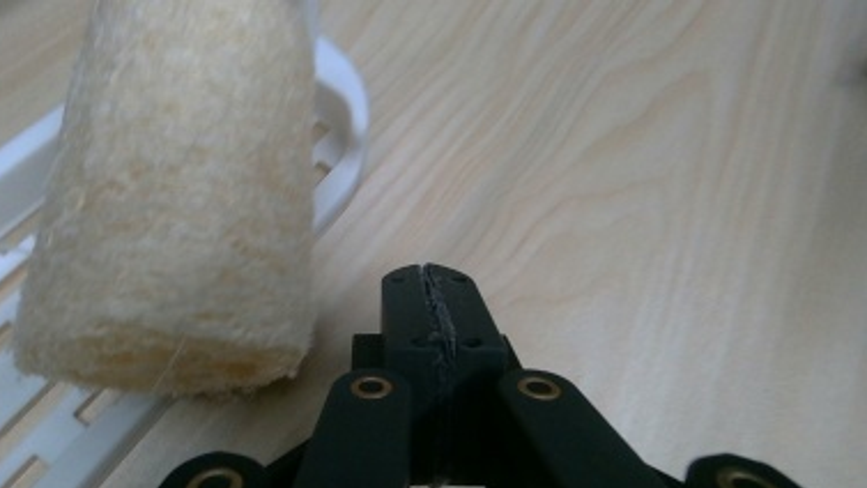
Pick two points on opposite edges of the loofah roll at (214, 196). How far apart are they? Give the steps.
Real size ~ 4.3 cm
Opposite edges: (48, 195), (310, 197)
Size in the image = sqrt((310 - 48)**2 + (197 - 195)**2) = 262 px
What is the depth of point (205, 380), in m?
0.089
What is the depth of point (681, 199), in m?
0.153
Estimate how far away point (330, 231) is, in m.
0.133
